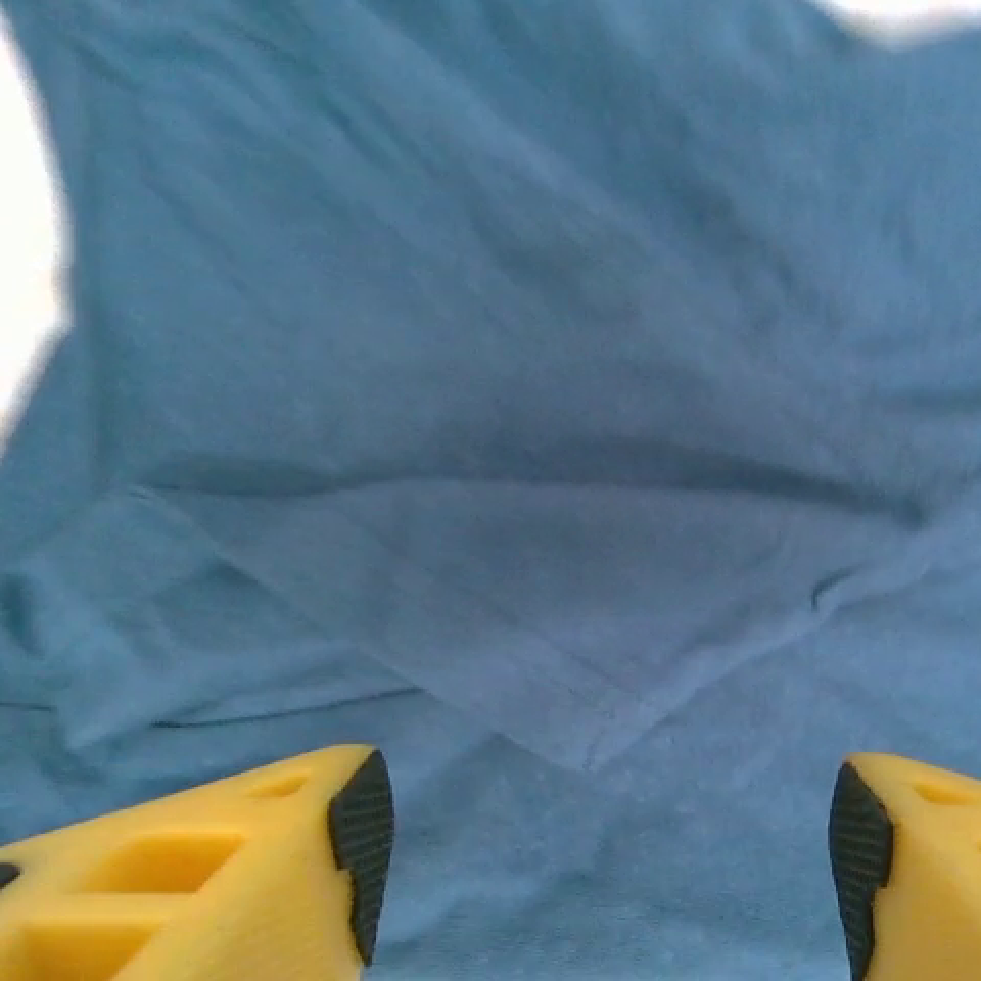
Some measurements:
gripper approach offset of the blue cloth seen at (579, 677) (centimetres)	8
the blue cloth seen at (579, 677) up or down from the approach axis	down
